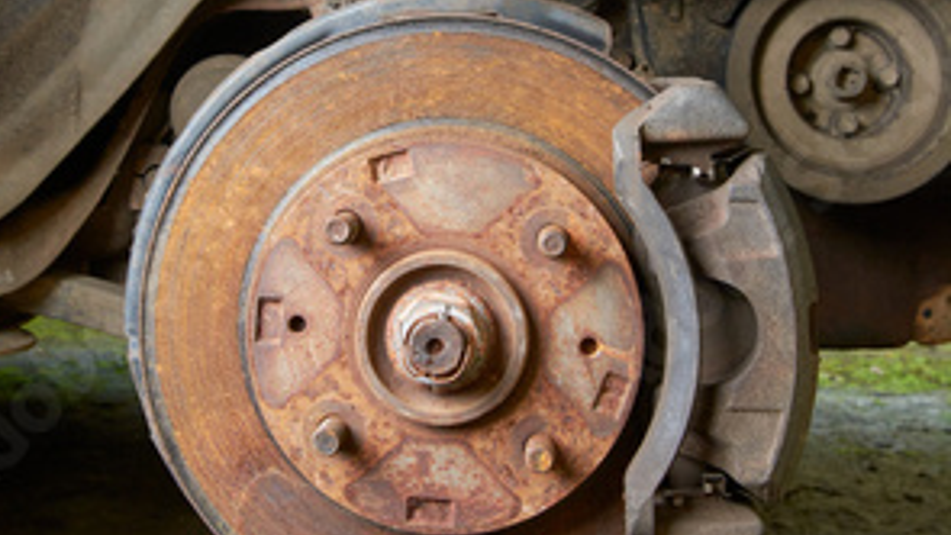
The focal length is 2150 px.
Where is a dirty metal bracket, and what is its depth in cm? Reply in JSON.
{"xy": [685, 282], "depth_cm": 81.4}
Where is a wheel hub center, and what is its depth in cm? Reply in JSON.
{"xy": [443, 330], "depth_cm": 81.9}
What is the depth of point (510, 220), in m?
0.84
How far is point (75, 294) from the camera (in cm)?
108.4
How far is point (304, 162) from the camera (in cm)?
87.1
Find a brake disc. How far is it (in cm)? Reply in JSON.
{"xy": [452, 323], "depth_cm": 82.1}
